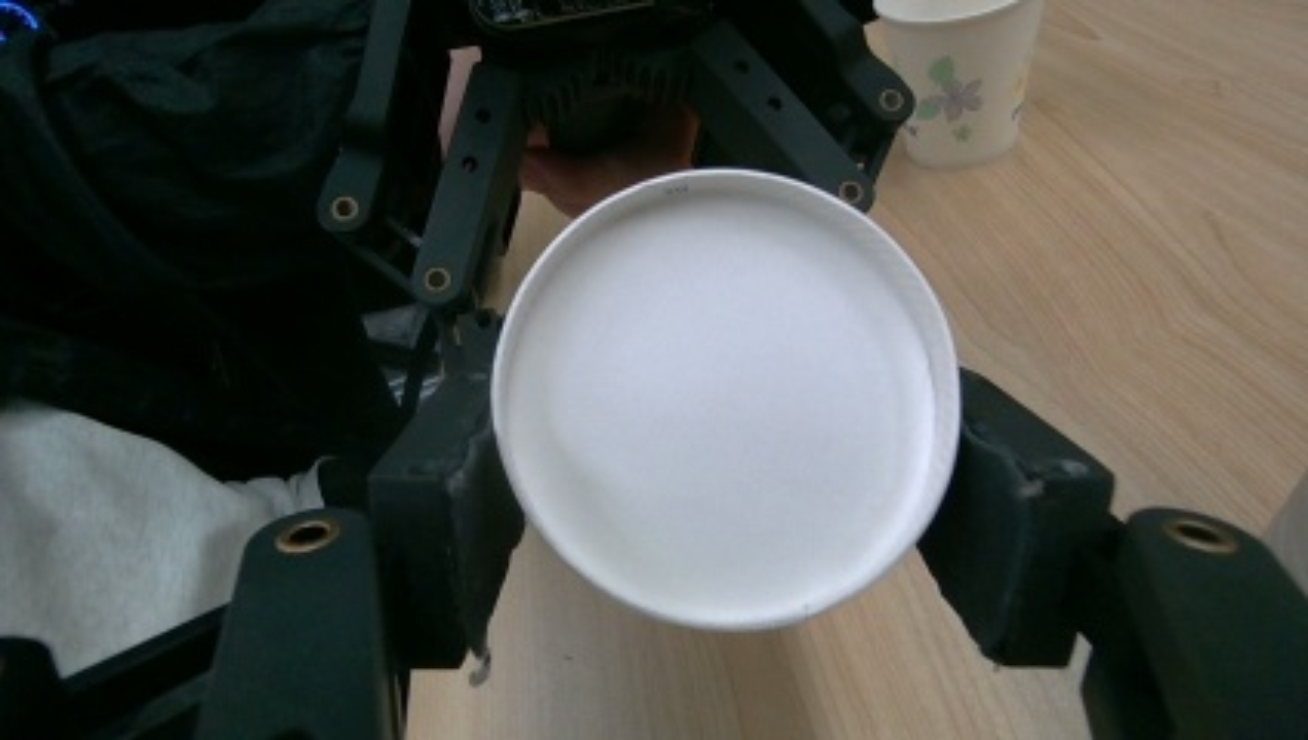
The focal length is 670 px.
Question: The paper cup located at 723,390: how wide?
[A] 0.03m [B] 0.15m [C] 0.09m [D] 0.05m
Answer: [D]

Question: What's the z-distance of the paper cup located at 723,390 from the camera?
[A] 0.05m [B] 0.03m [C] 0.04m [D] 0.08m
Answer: [D]

